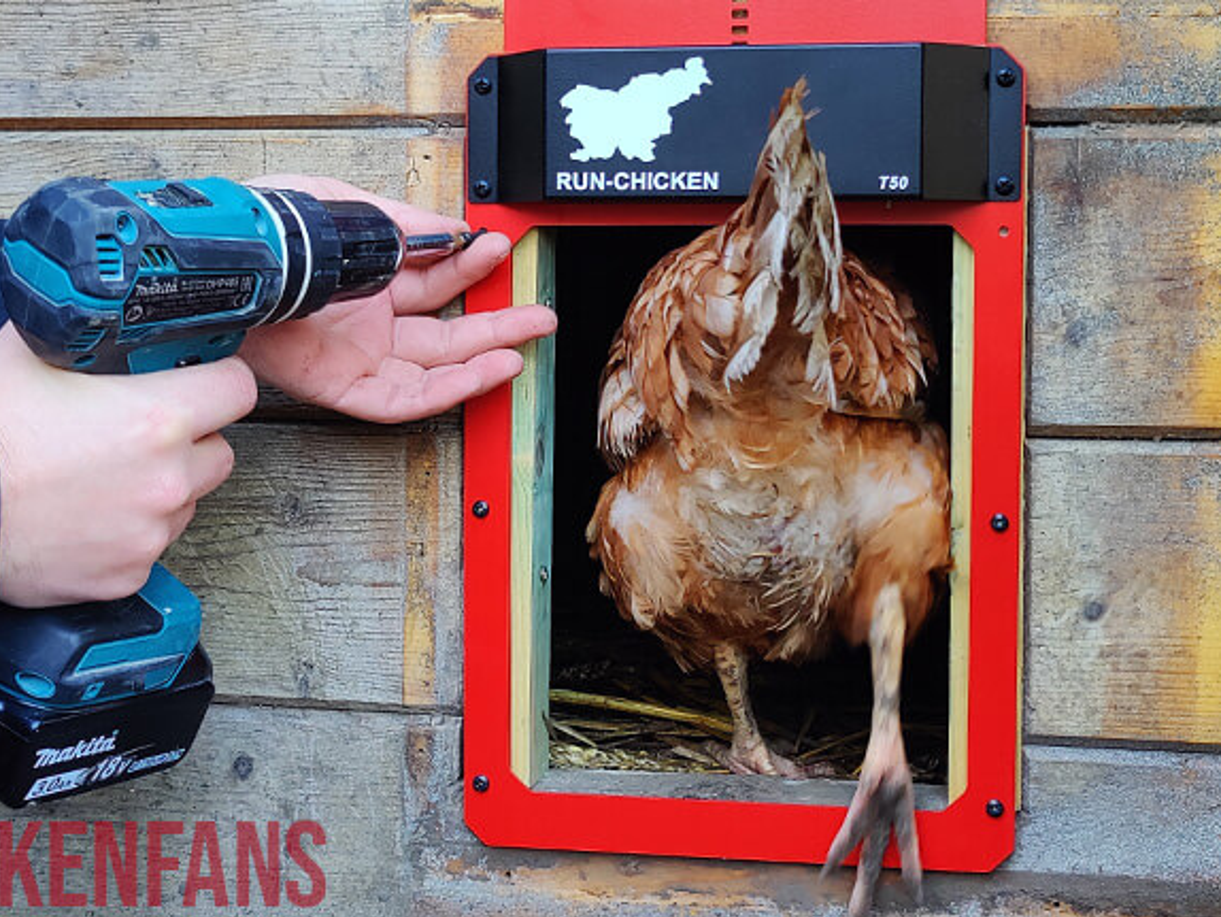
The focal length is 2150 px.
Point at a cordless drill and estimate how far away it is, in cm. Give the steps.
Location: (130, 324)
Edges: (20, 805), (224, 179)
Span in the image = √((224 - 20)² + (805 - 179)²) = 658 px
Physical span ≈ 24.8 cm
Depth = focal length × physical span / span in the image = 2150 × 24.8 / 658 = 81.0 cm
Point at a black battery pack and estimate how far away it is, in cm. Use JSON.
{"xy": [58, 735], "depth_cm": 81.6}
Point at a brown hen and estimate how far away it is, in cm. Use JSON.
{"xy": [779, 471], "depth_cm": 95.6}
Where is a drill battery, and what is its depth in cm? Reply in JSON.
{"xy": [73, 694], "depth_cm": 80.8}
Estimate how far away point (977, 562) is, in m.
0.907
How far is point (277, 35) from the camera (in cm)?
94.4
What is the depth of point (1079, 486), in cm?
90.6
